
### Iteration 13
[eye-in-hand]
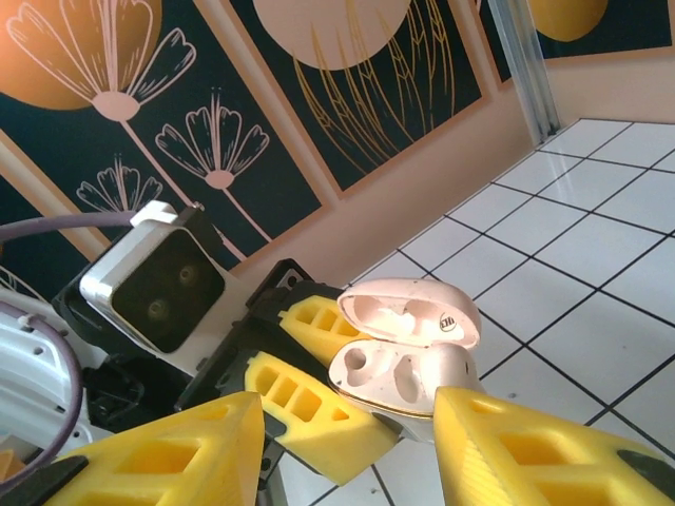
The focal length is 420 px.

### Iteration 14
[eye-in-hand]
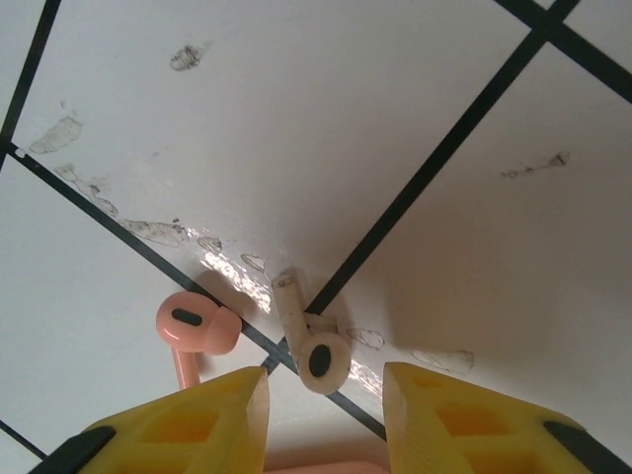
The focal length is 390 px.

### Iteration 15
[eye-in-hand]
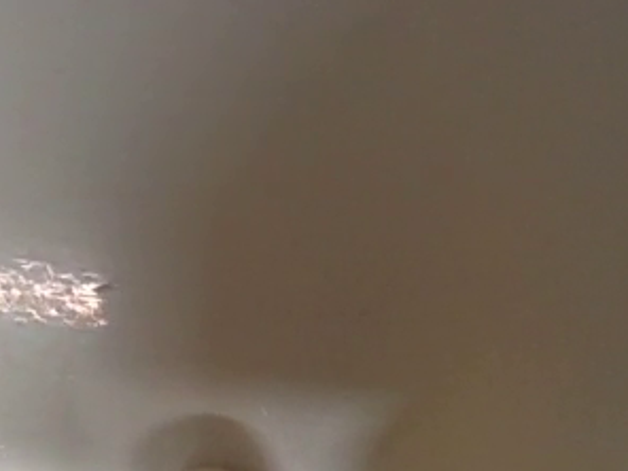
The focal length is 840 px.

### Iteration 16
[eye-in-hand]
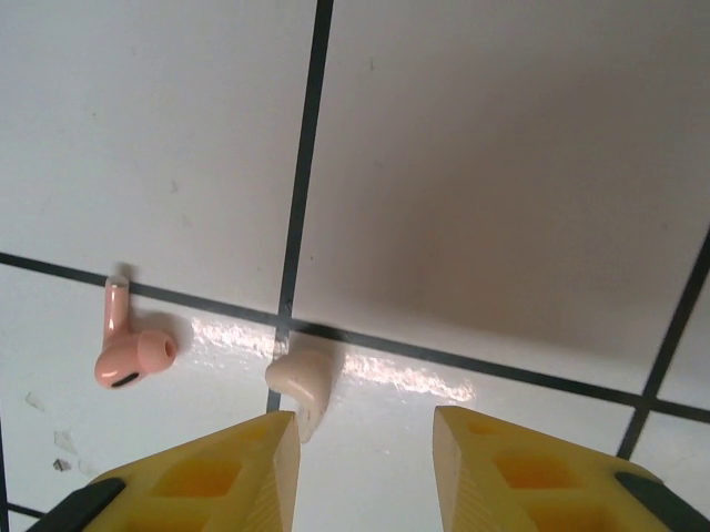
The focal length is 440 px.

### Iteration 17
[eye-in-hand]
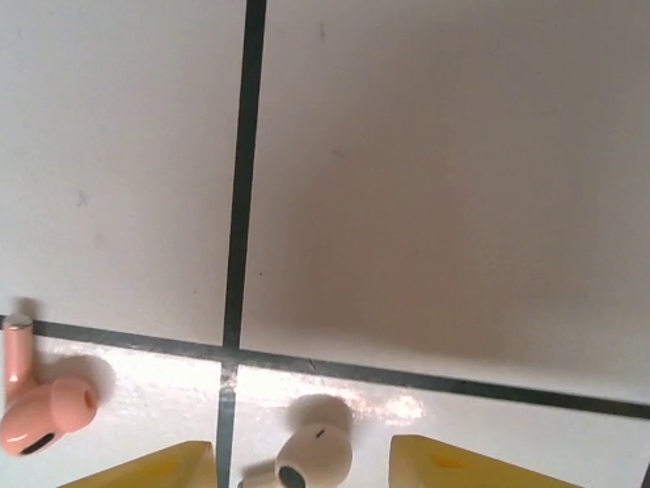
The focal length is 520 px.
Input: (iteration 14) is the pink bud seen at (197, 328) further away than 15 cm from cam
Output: No
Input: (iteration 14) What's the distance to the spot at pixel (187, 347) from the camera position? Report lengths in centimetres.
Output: 10.1
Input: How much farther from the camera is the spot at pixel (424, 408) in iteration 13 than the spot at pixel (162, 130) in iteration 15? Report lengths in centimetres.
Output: 3.7
